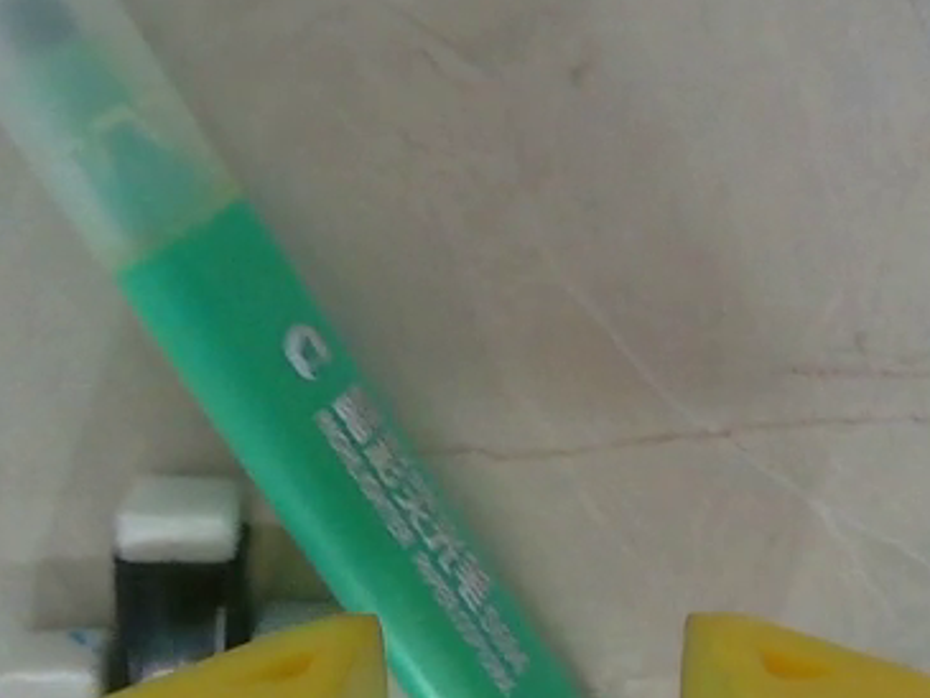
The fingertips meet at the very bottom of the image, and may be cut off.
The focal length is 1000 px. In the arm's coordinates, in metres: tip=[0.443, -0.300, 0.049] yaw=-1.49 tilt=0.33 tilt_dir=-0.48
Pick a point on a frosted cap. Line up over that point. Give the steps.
Frosted cap: at (44, 57)
Spot straight below the gripper: (506, 588)
Gap right in the image ≈ -0.045 m
Gap up in the image ≈ 0.057 m
Image right, in the arm's axes = (cos(yaw), sin(yaw)) = (cos(-1.49), sin(-1.49)) = (0.081, -0.997)
Image up, in the arm's axes = (-sin(yaw), cos(yaw)) = (0.997, 0.081)
Move = gap right * image right + gap up * image up = -0.045 * (0.081, -0.997) + 0.057 * (0.997, 0.081) = (0.053, 0.049) m
New position = tip + move = (0.443, -0.300) + (0.053, 0.049) = (0.496, -0.251) m
Length of the move = sqrt(0.053^2 + 0.049^2) = 0.072 m
Lined up already (within 0.02 m)? 0.072 >= 0.02, so no
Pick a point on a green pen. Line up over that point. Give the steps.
Green pen: at (363, 490)
Spot straight below the gripper: (506, 588)
Gap right in the image ≈ -0.015 m
Gap up in the image ≈ 0.013 m
Image right, in the arm's axes = (cos(yaw), sin(yaw)) = (cos(-1.49), sin(-1.49)) = (0.081, -0.997)
Image up, in the arm's axes = (-sin(yaw), cos(yaw)) = (0.997, 0.081)
Move = gap right * image right + gap up * image up = -0.015 * (0.081, -0.997) + 0.013 * (0.997, 0.081) = (0.012, 0.016) m
New position = tip + move = (0.443, -0.300) + (0.012, 0.016) = (0.455, -0.284) m
Length of the move = sqrt(0.012^2 + 0.016^2) = 0.02000 m
Lined up already (within 0.02 m)? 0.02000 >= 0.02, so no
